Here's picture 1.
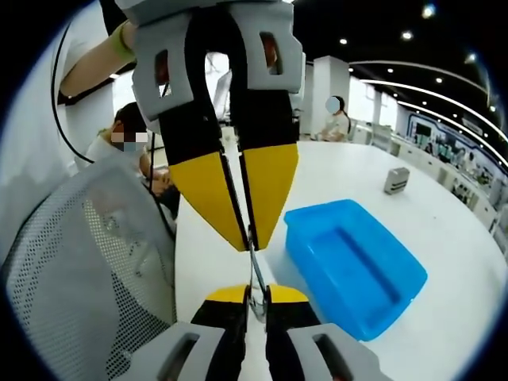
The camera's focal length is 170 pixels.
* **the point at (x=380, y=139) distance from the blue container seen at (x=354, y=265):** 302 centimeters.
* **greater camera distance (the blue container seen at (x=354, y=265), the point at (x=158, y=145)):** The point at (x=158, y=145).
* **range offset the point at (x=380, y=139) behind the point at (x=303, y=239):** 195 centimeters.
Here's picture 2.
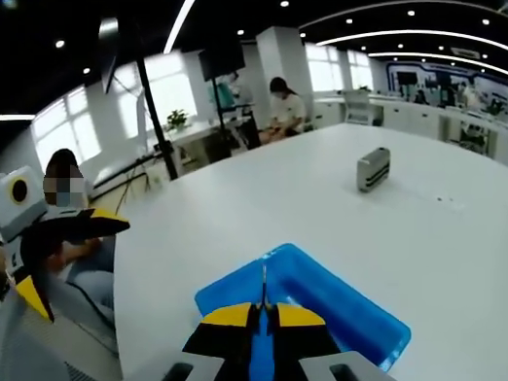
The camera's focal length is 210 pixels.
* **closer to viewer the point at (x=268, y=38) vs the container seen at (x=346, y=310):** The container seen at (x=346, y=310).
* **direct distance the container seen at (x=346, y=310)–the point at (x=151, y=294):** 26 centimeters.
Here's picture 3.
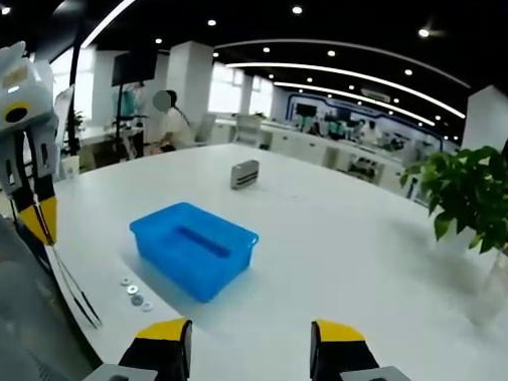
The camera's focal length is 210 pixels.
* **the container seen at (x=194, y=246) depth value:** 33 centimeters.
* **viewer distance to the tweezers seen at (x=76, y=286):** 19 centimeters.
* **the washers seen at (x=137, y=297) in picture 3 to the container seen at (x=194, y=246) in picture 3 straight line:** 13 centimeters.
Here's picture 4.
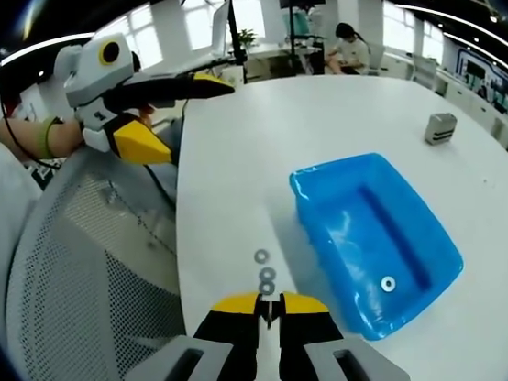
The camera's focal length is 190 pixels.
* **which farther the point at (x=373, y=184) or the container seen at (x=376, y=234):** The point at (x=373, y=184).
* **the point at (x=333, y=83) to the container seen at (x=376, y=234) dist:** 58 centimeters.
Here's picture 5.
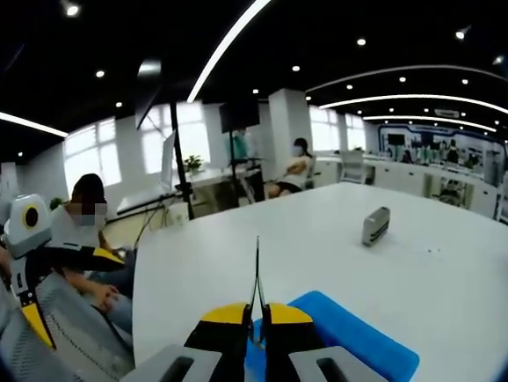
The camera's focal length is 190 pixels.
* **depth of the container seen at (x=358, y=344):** 13 centimeters.
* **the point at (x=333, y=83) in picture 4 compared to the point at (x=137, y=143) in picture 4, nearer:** The point at (x=137, y=143) in picture 4.
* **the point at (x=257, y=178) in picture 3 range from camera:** 74 centimeters.
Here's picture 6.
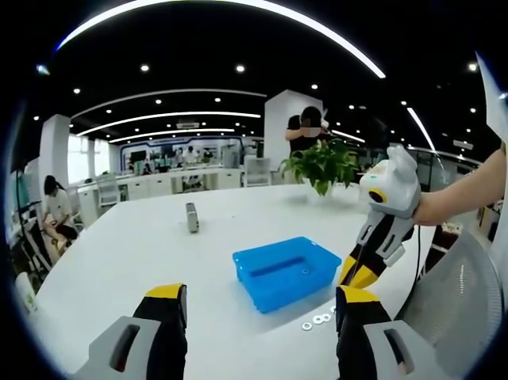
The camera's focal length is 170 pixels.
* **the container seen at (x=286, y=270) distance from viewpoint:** 32 centimeters.
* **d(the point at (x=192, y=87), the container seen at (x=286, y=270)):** 409 centimeters.
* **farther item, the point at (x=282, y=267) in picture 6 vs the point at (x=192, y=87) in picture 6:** The point at (x=192, y=87) in picture 6.
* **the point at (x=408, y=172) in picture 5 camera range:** 181 centimeters.
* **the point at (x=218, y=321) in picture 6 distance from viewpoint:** 20 centimeters.
